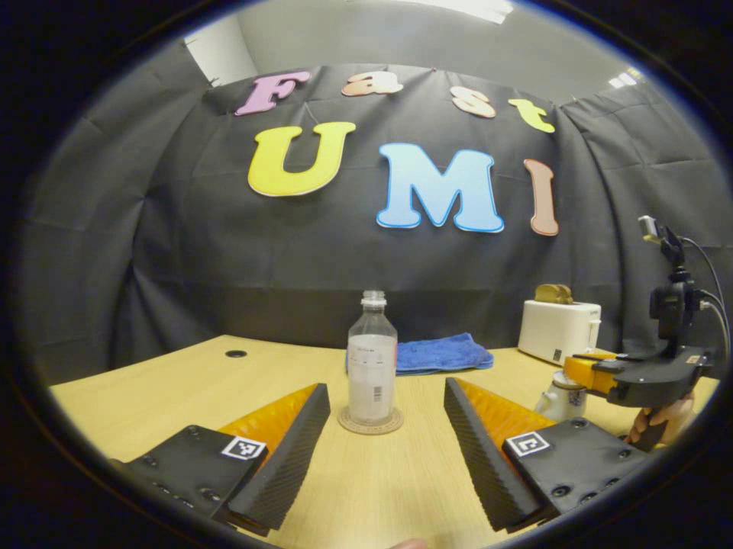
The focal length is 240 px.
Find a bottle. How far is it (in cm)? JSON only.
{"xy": [373, 340], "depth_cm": 28.9}
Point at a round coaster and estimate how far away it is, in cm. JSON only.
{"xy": [366, 429], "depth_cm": 28.1}
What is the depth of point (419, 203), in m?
0.671
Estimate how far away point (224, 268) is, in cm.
66.9
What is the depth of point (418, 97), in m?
0.688
